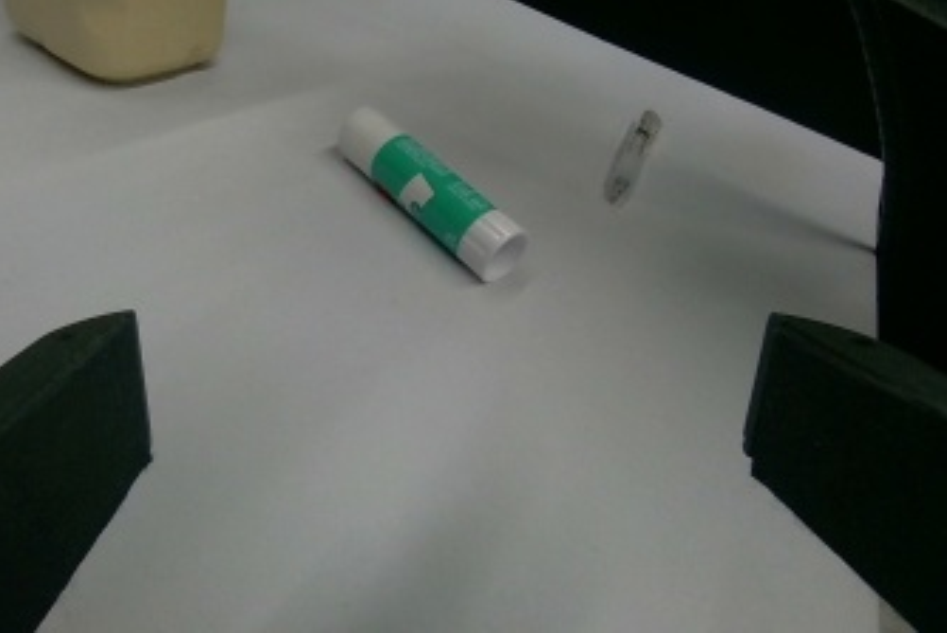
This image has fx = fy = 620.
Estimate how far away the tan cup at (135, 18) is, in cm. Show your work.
True size ≈ 9.8 cm
Edges: (9, 18), (225, 18)
Size in pixels = 225 - 9 = 216 px
Distance from the camera = focal length * true size / size in pixels = 620 * 9.8 / 216 = 28.1 cm
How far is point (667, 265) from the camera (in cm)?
29.4
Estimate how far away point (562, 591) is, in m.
0.159
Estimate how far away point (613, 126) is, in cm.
40.8
